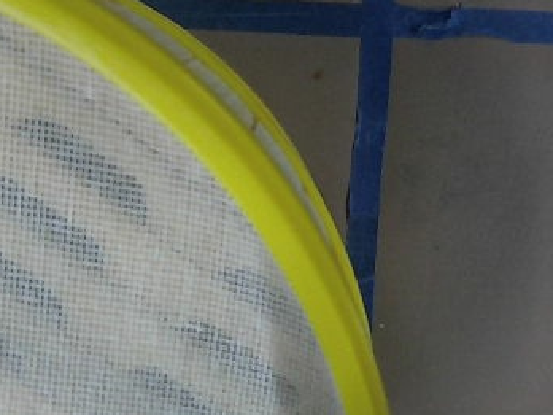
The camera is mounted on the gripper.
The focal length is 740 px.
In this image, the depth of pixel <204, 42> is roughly 228 millimetres.
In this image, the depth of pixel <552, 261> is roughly 242 millimetres.
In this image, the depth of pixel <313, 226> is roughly 129 millimetres.
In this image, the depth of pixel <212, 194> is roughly 146 millimetres.
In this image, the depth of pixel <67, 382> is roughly 161 millimetres.
